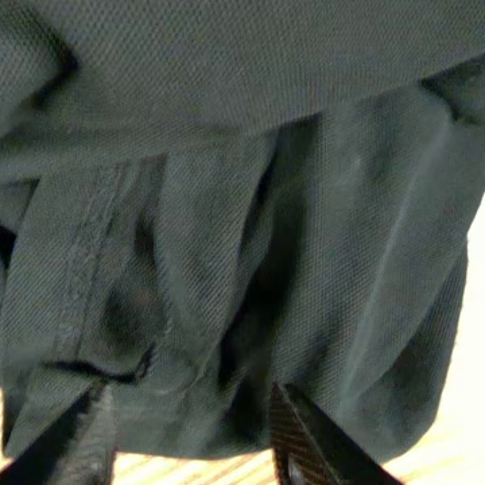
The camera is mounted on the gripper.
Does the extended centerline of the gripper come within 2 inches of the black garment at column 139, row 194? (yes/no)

Yes.

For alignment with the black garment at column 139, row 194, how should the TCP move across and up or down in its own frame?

Left by 15 millimeters, up by 37 millimeters.

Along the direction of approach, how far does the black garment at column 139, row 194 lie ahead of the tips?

30 millimeters.

